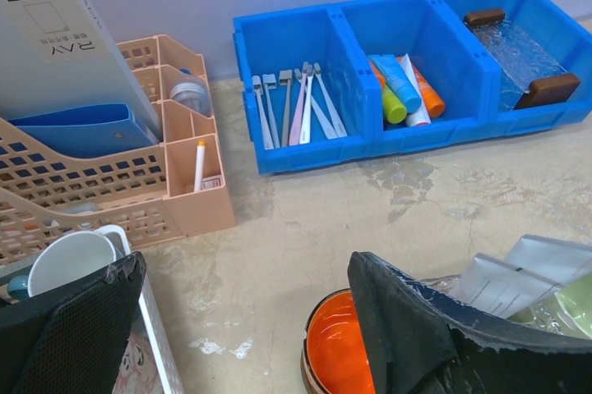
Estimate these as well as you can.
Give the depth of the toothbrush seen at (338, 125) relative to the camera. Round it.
53 centimeters

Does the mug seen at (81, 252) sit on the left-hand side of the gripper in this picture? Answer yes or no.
yes

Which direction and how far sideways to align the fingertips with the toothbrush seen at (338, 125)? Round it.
11 centimeters to the right

